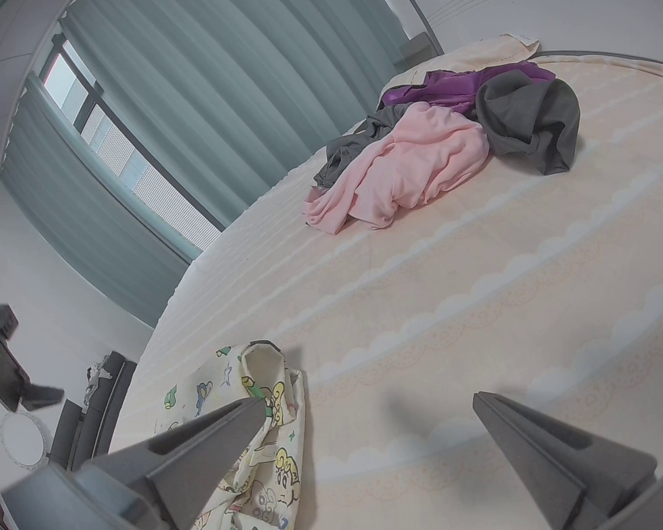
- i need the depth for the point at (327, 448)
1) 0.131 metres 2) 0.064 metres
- 1
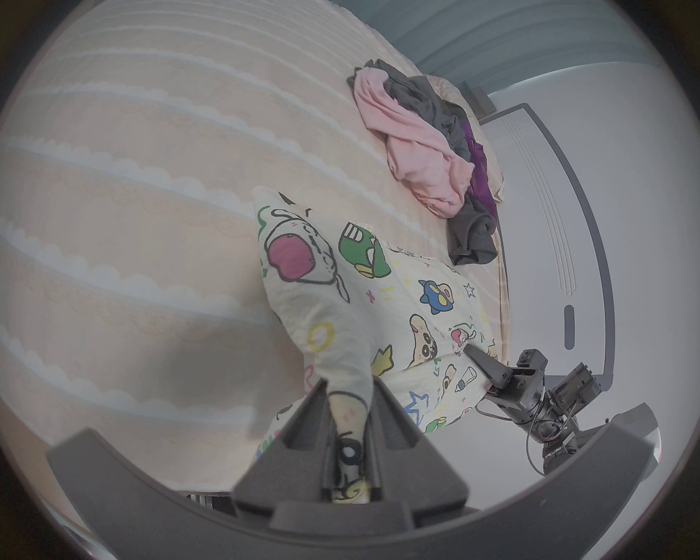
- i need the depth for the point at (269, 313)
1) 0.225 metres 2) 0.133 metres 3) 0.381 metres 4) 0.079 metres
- 2
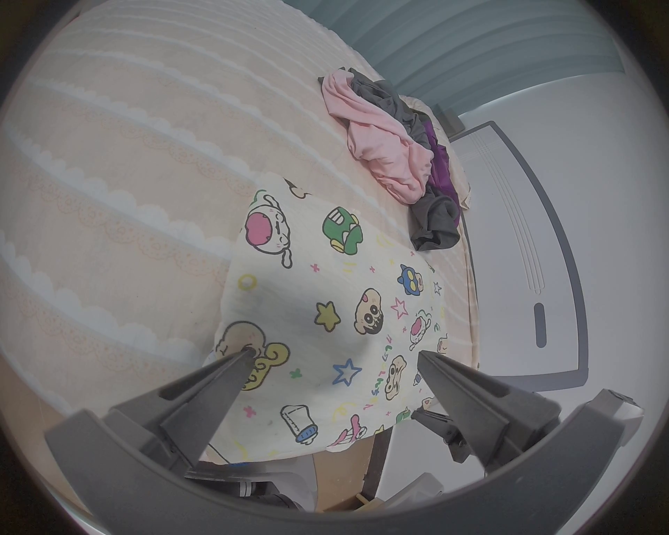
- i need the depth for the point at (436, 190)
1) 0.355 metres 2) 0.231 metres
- 1
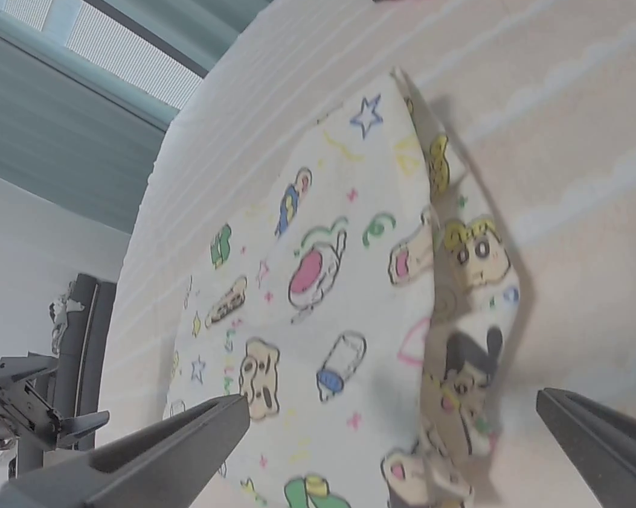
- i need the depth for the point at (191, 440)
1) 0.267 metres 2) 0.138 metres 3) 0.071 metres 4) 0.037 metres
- 3
